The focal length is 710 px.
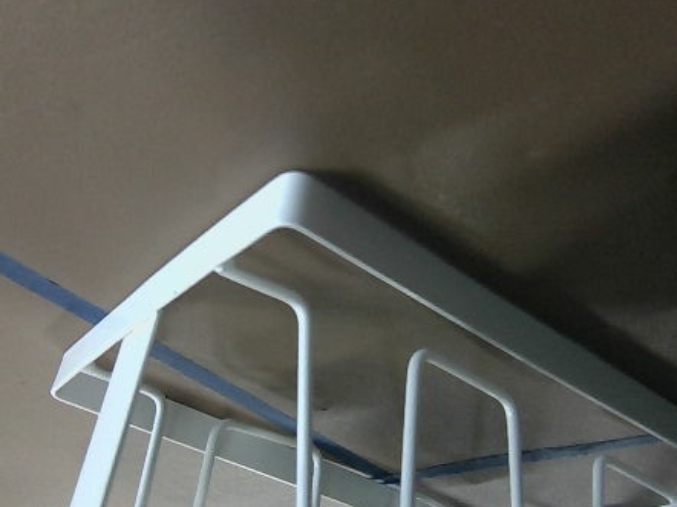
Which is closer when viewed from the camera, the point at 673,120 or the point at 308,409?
the point at 673,120

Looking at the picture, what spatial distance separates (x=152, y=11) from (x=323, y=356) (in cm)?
12.3

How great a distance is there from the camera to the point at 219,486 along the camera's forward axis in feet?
1.08

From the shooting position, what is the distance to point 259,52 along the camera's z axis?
12.9 cm

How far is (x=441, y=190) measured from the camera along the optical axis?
0.506 feet

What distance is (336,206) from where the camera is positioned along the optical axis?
0.506 feet

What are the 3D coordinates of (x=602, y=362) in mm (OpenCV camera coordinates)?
(75, 31, 203)

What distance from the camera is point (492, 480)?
0.944 feet

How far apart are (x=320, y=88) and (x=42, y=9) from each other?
2.02 inches

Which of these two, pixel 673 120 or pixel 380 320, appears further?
pixel 380 320

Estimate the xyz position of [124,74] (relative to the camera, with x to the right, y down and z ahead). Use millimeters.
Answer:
(-41, -34, 135)

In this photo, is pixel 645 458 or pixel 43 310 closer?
pixel 43 310

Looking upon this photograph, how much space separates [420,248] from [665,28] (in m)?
0.07

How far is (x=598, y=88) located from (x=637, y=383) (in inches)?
4.49

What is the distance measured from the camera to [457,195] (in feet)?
0.51

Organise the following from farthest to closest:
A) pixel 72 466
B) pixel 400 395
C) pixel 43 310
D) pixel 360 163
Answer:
pixel 72 466 → pixel 400 395 → pixel 43 310 → pixel 360 163

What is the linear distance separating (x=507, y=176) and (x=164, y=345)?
0.410 feet

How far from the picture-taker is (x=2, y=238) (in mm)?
183

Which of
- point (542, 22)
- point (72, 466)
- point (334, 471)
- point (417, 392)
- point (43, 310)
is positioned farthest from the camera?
point (72, 466)

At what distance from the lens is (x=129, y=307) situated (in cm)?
19.6

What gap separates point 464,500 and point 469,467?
0.128 ft

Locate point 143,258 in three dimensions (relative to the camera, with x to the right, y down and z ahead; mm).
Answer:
(-51, 1, 184)

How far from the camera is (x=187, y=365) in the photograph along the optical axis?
0.23m
